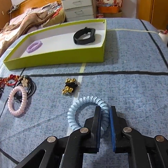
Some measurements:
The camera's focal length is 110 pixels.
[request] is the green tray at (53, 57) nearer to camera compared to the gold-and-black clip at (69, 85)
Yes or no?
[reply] No.
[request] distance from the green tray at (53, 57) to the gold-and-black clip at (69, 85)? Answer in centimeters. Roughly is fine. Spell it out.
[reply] Seven centimetres.
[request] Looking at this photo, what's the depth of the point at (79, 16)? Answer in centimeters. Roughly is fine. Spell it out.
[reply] One hundred sixteen centimetres.
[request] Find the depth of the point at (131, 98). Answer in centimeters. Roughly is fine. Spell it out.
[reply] Thirteen centimetres.
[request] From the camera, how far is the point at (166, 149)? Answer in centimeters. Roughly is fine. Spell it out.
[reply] Four centimetres.
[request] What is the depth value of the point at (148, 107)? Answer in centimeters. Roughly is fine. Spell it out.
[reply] Eleven centimetres.
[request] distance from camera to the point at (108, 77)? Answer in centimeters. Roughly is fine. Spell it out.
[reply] Sixteen centimetres.
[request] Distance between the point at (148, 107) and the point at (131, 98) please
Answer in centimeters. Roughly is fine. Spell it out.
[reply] Three centimetres.
